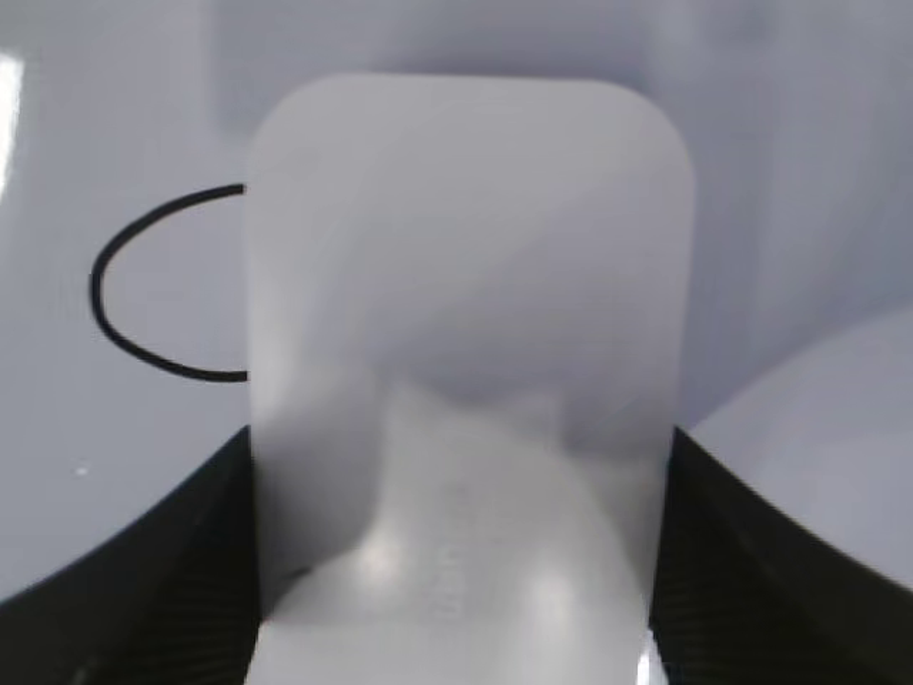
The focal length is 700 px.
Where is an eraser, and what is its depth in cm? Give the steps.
Pixel: (462, 357)
Endpoints: (250, 379), (678, 379)
Apparent size = 678 - 250 = 428 px
Physical size ~ 6.2 cm
Distance from the camera = focal length * physical size / apparent size = 700 * 6.2 / 428 = 10.1 cm
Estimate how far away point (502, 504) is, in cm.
10.5
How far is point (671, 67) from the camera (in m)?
0.115
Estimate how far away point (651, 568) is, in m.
0.106
